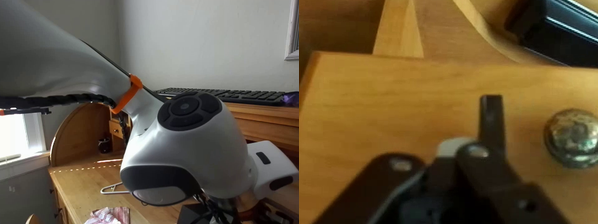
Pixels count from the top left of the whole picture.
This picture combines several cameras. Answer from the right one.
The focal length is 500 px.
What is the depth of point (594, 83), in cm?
18.9
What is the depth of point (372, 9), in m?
0.38
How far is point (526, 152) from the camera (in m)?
0.17
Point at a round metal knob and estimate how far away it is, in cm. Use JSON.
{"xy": [578, 139], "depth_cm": 16.3}
